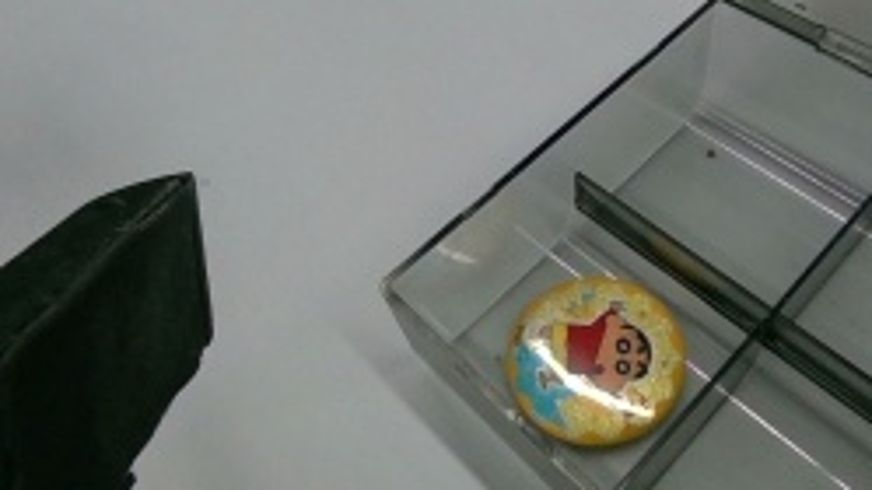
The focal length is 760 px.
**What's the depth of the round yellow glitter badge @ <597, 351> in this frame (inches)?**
7.4 inches

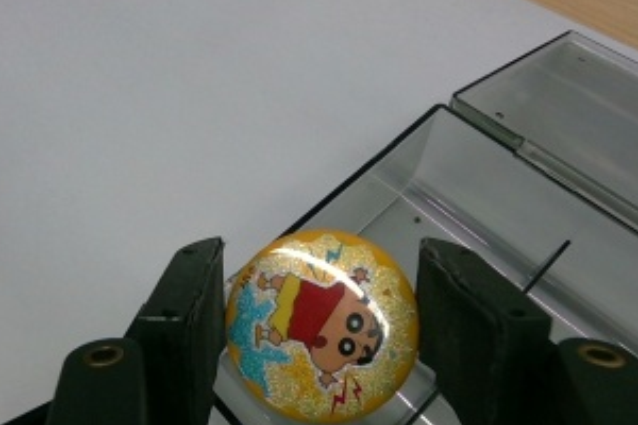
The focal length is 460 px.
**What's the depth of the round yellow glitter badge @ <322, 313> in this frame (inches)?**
3.6 inches

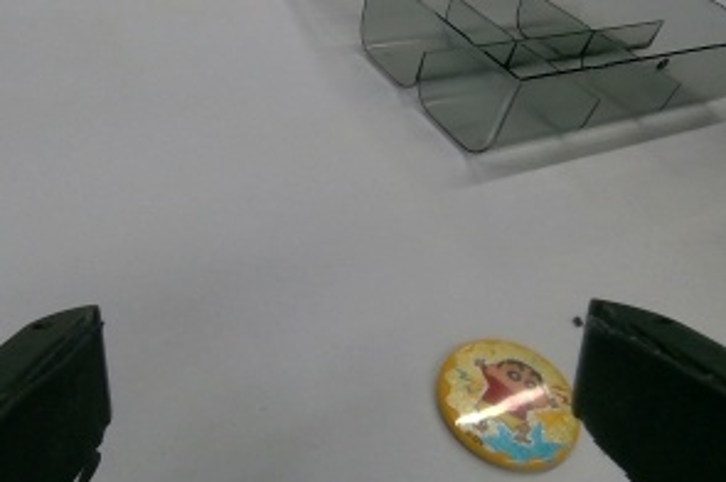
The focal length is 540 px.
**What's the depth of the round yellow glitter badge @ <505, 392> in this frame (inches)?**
6.6 inches

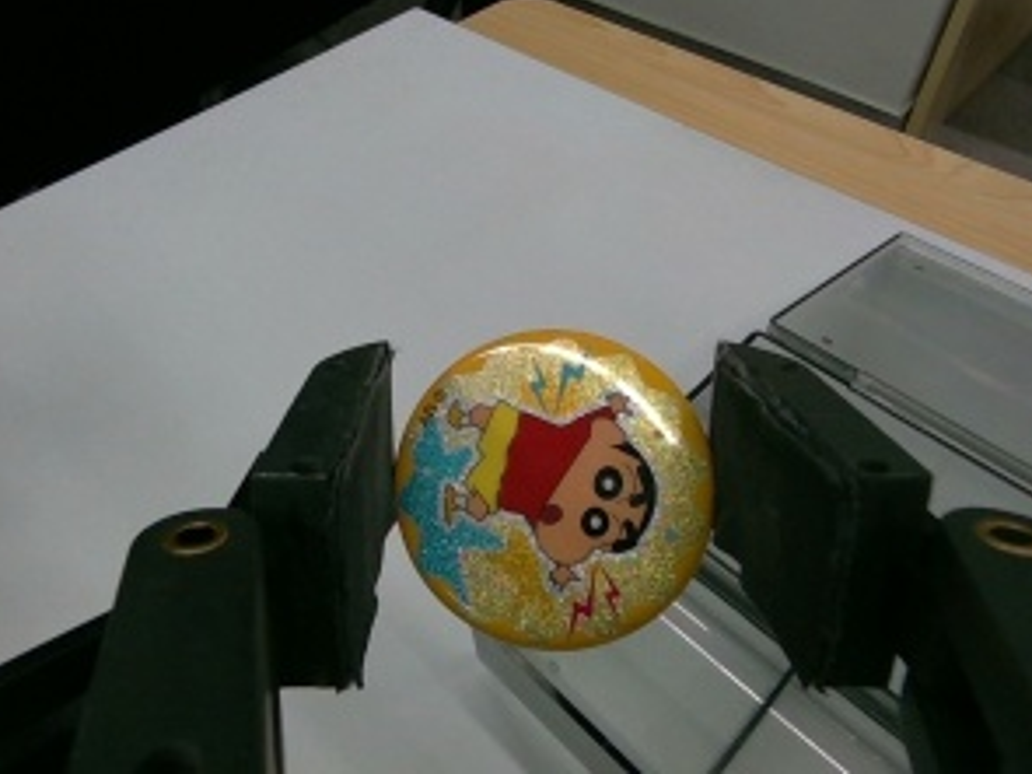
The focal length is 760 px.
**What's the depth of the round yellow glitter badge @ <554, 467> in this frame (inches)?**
3.6 inches

